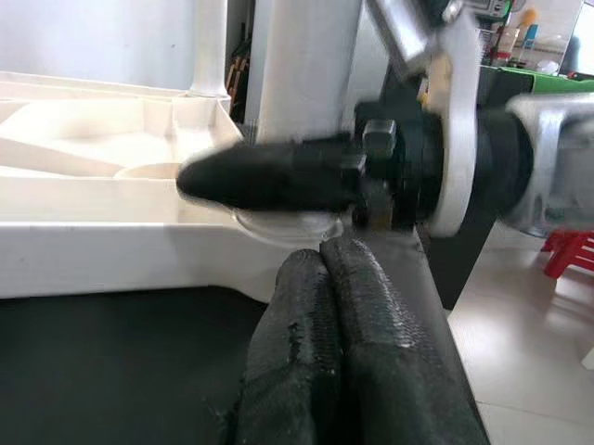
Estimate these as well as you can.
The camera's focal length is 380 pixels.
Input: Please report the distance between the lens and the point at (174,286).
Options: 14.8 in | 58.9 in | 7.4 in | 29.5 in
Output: 7.4 in
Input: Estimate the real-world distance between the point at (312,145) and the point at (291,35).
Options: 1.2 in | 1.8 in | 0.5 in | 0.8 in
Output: 1.8 in
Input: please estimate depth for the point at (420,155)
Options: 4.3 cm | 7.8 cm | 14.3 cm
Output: 14.3 cm
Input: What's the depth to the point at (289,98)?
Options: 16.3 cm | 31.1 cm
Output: 16.3 cm
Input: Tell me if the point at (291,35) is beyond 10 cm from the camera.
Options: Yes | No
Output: Yes
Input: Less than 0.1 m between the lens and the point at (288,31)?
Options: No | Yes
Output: No
